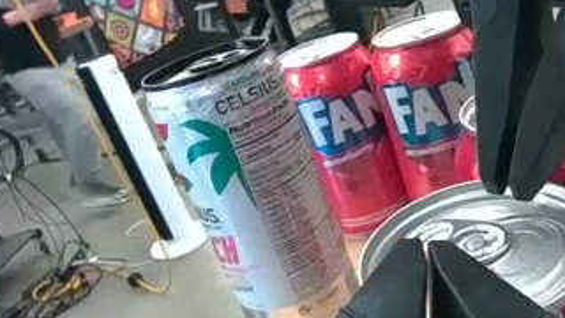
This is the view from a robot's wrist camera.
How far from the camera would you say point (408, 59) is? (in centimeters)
29.8 cm

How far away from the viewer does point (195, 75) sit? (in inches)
8.9 in

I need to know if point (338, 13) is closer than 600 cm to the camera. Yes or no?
yes

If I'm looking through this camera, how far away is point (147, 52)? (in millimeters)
5593 mm

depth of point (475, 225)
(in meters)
0.126 m

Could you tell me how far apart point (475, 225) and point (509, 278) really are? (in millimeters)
21 mm

